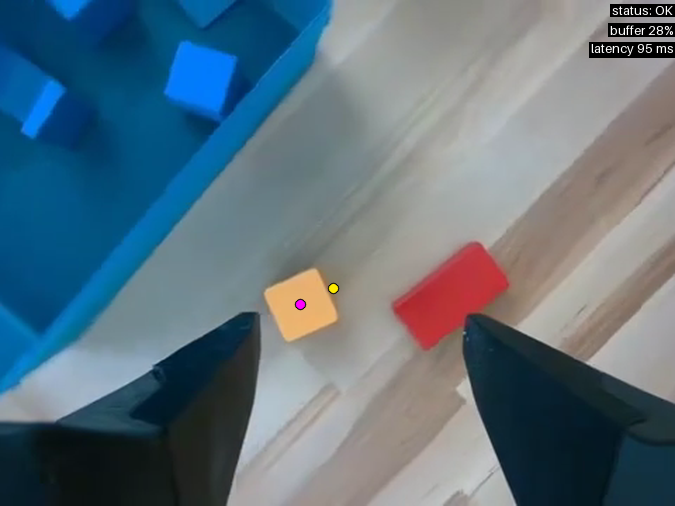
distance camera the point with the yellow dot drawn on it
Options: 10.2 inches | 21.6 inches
10.2 inches
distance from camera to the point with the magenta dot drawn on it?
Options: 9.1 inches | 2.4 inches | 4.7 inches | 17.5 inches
9.1 inches
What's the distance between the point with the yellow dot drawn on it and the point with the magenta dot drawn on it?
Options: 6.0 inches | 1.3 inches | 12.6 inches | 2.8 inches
1.3 inches
